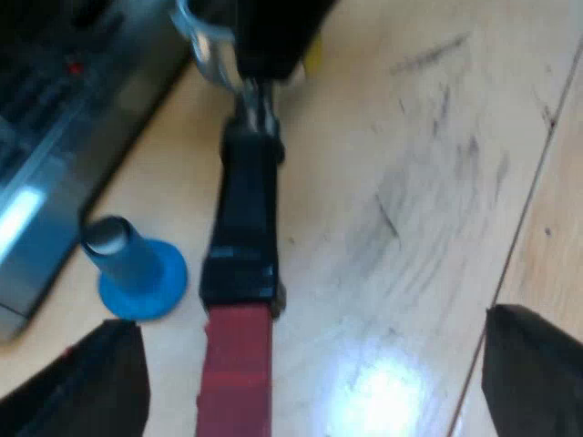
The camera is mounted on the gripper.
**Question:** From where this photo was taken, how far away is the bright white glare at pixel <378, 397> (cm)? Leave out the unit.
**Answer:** 29.6

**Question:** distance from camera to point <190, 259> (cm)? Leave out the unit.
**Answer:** 33.4

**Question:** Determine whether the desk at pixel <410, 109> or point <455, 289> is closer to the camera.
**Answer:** point <455, 289>

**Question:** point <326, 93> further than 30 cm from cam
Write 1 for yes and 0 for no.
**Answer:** 1

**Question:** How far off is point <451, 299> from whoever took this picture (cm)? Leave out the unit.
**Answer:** 31.8

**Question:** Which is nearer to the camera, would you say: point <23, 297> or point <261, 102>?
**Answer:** point <261, 102>

